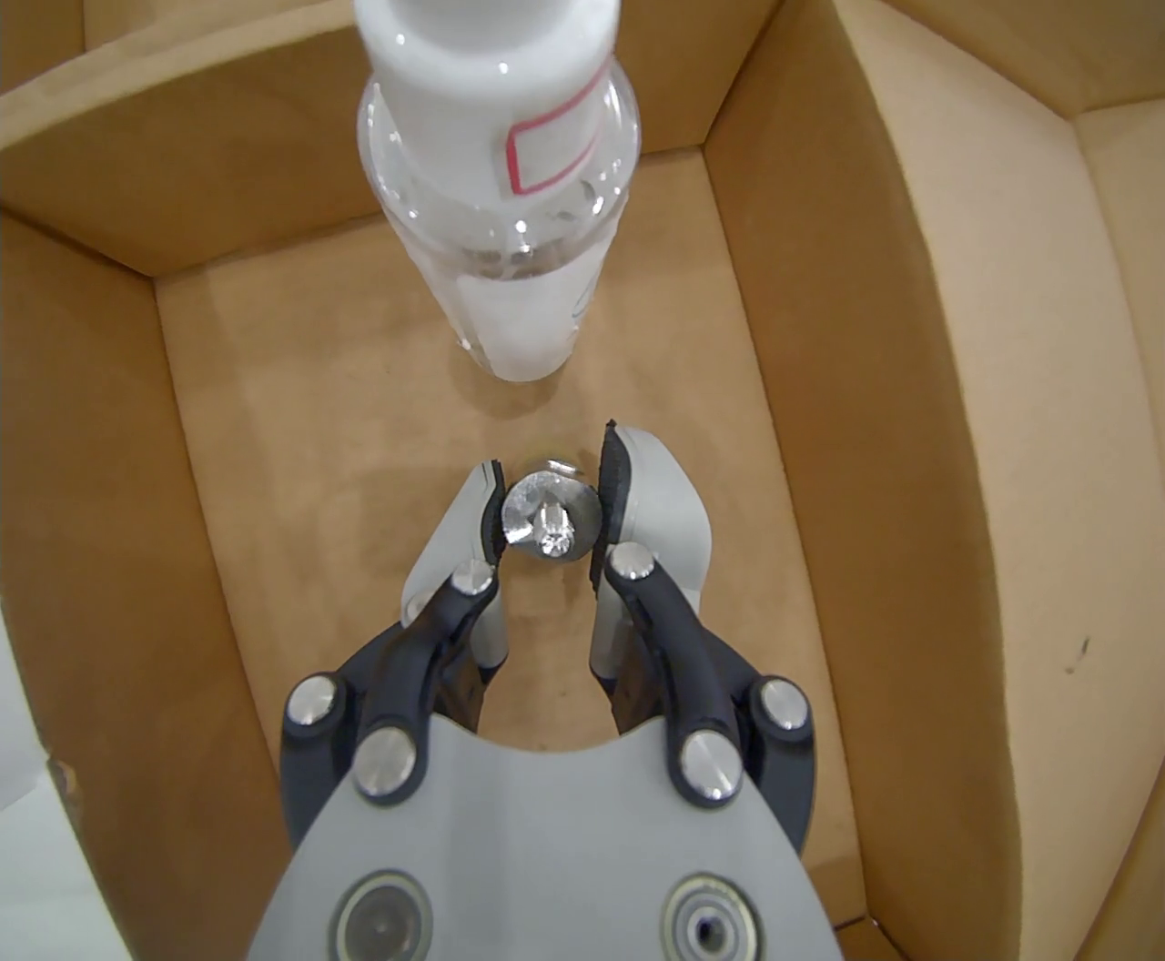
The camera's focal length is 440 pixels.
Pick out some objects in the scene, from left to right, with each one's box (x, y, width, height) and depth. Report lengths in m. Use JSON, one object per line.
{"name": "brown cardboard box", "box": [0, 0, 1165, 961], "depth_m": 0.102}
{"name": "clear plastic bottle", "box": [357, 0, 284, 381], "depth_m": 0.045}

